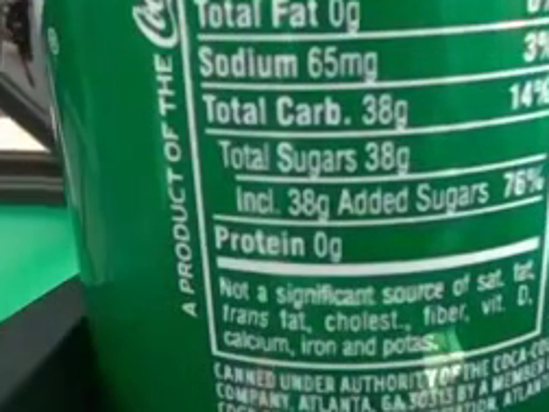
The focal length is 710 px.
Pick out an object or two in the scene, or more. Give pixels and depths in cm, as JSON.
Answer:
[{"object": "can", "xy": [345, 153], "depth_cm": 5.9}]

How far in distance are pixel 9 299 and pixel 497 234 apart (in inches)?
19.18

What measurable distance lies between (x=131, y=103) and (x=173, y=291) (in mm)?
18

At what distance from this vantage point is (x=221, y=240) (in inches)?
2.51

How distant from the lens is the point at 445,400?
67 mm

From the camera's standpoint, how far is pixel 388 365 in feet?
0.215

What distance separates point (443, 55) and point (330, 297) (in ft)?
0.076

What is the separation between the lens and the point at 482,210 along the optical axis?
0.203ft

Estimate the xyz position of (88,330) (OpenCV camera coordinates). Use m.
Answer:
(-0.022, 0.015, 0.085)

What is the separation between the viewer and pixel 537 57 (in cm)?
5.9

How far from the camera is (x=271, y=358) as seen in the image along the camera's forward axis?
0.066m

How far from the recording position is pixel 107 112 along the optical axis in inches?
2.58

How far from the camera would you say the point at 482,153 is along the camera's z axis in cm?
6.0

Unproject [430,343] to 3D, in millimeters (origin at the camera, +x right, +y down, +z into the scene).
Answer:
(14, 13, 65)
